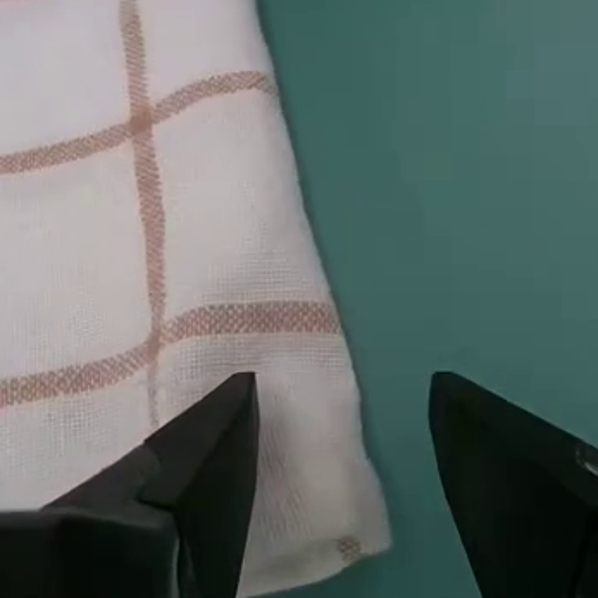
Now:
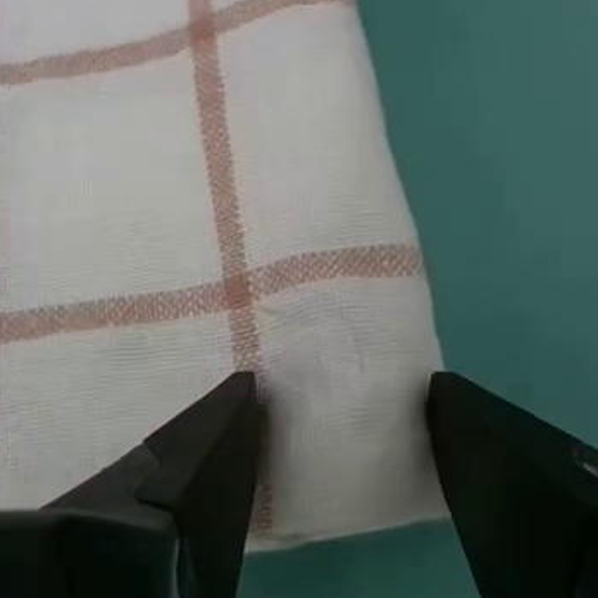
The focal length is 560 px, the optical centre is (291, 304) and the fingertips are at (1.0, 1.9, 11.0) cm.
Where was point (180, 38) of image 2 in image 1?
[122, 132]
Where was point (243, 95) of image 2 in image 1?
[175, 176]
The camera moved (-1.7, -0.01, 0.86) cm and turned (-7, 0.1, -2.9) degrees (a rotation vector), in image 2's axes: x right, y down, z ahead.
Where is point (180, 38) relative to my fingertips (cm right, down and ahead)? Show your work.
In image 1: (122, 132)
Lens distortion: small
With the camera's turn undone = (122, 132) rotated by (7, -0.1, 2.9) degrees = (124, 45)
Shift in x = 124 − 180 = -56 px
Pixels from centre = 124 − 291 = -167 px
Depth = (focal length × move right − pixels from centre × move ahead) ÷ shift = (560 × (-1.7) − (-167) × 0.86) ÷ (-56) = (-952 − (-143.62)) ÷ (-56) = -808.38 ÷ (-56) = 14.4 cm
Right of the camera = (x − centre x) × depth ÷ focal length = (180 − 291) × 14.4 ÷ 560 = -2.9 cm
Down from the camera = (y − centre y) × depth ÷ focal length = (38 − 304) × 14.4 ÷ 560 = -6.8 cm
From the fingertips = (right, down, depth) − fingertips = (-2.9, -6.8, 14.4) − (1.0, 1.9, 11.0) = (-3.9, -8.7, 3.4) cm
Between the fingers? no
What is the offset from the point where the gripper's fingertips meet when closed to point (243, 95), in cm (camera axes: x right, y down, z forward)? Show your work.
In image 1: (175, 176)
Lens distortion: small
With the camera's turn undone = (175, 176) rotated by (7, -0.1, 2.9) degrees = (178, 95)
Shift in x = 178 − 243 = -65 px
Pixels from centre = 178 − 291 = -113 px
Depth = (focal length × move right − pixels from centre × move ahead) ÷ shift = (560 × (-1.7) − (-113) × 0.86) ÷ (-65) = (-952 − (-97.18)) ÷ (-65) = -854.82 ÷ (-65) = 13.2 cm
Right of the camera = (x − centre x) × depth ÷ focal length = (243 − 291) × 13.2 ÷ 560 = -1.1 cm
Down from the camera = (y − centre y) × depth ÷ focal length = (95 − 304) × 13.2 ÷ 560 = -4.9 cm
From the fingertips = (right, down, depth) − fingertips = (-1.1, -4.9, 13.2) − (1.0, 1.9, 11.0) = (-2.1, -6.8, 2.2) cm
Between the fingers? no
